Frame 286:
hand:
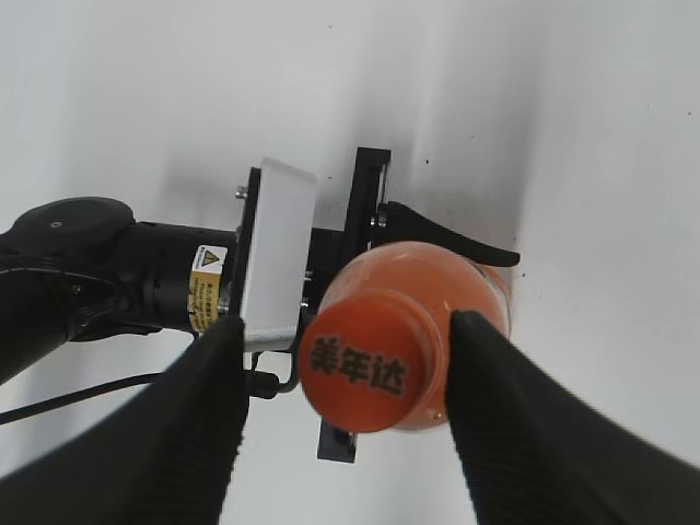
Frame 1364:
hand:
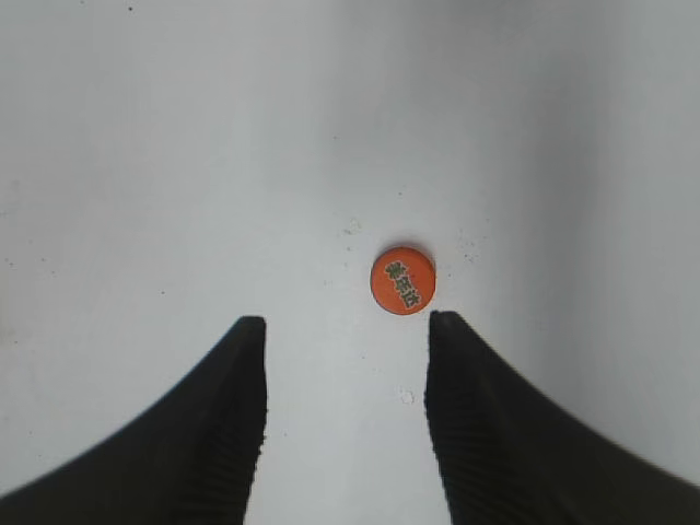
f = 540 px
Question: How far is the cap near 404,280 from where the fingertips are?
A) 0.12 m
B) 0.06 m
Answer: A) 0.12 m

